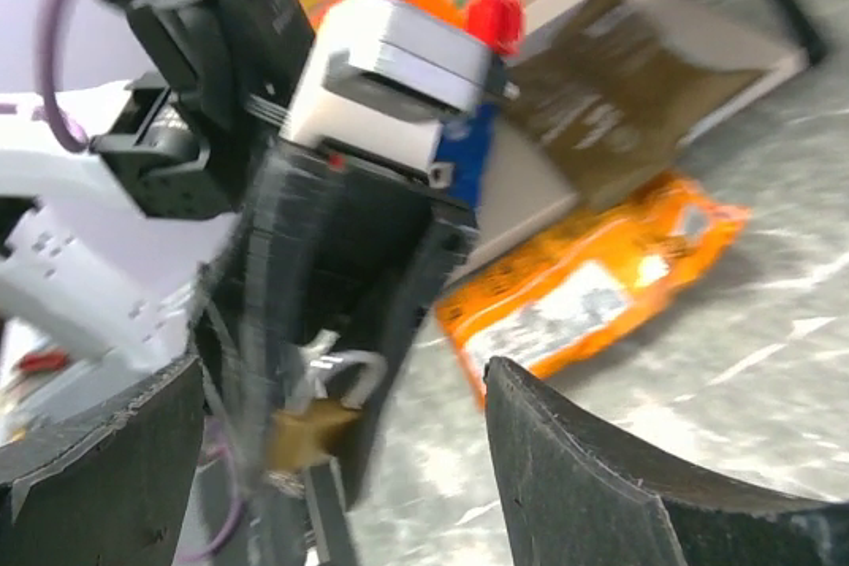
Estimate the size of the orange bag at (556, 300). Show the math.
Actual span ≈ 25.2 cm
Opposite edges: (462, 360), (714, 202)
Span in pixels = √((714 - 462)² + (360 - 202)²) = 297 px
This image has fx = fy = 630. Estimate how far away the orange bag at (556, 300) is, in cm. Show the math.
Depth = focal length · actual span / span in pixels = 630 · 25.2 / 297 = 53.5 cm
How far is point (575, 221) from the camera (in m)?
0.61
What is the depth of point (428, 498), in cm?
55.8
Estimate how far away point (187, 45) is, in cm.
25.6
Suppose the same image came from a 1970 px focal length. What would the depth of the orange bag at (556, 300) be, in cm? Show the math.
Depth = focal length · actual span / span in pixels = 1970 · 25.2 / 297 = 167.2 cm
